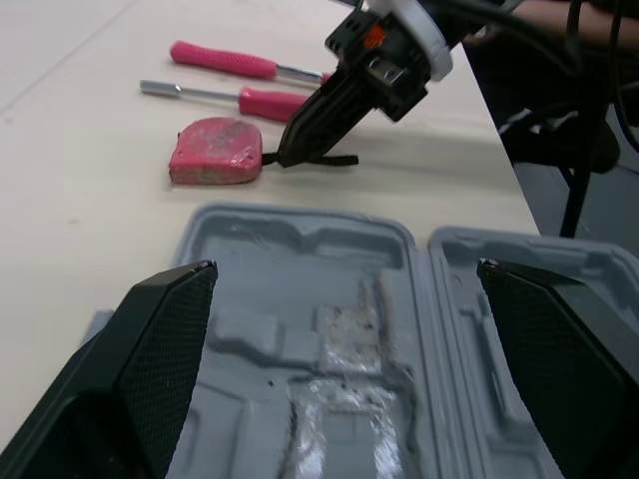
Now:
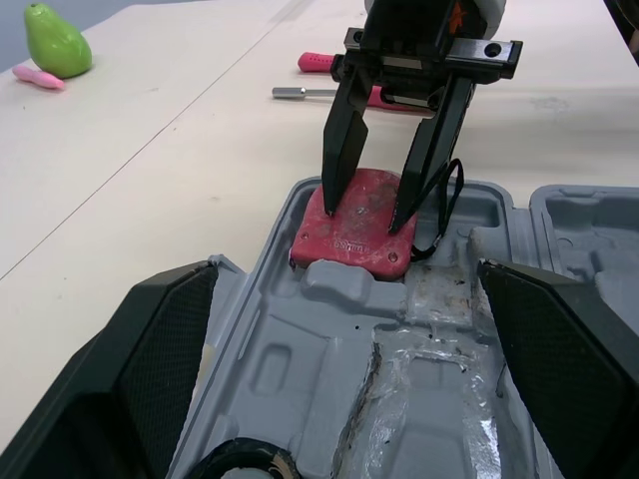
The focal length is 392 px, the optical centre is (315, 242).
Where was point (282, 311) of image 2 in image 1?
hidden
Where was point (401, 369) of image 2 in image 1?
[317, 424]
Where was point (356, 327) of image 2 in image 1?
[270, 383]
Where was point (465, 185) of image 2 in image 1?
[371, 222]
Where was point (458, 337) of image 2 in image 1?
[369, 386]
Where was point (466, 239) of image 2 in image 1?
[373, 278]
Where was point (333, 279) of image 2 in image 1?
[245, 330]
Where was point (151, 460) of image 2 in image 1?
on the gripper
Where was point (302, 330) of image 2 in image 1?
[211, 390]
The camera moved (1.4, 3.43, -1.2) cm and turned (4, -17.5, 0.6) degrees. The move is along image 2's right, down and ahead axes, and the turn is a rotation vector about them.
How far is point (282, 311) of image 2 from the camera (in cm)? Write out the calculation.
In image 1: hidden, so can't triangulate
Estimated depth ≈ 18.6 cm
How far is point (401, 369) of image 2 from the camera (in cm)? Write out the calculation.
In image 1: (317, 424)
Lens distortion: small
With the camera's turn undone = (317, 424) rotated by (-4, 17.5, -0.6) degrees = (446, 469)
Parallax in y = 469 − 369 = 100 px
Pixels from centre = 469 − 242 = 227 px
Depth = (focal length × move down − pixels from centre × move ahead) ÷ parallax = (392 × 3.43 − 227 × (-1.2)) ÷ 100 = (1344.56 − (-272.4)) ÷ 100 = 1616.96 ÷ 100 = 16.2 cm
